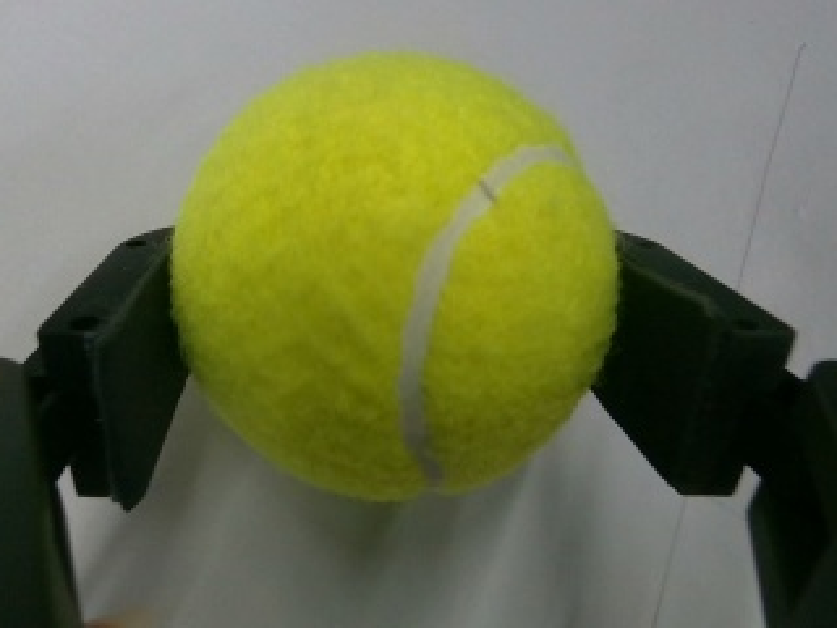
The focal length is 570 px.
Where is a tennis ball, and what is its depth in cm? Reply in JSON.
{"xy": [396, 268], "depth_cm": 6.6}
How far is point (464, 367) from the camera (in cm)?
6.8
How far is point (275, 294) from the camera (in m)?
0.069
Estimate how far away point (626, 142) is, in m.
0.168
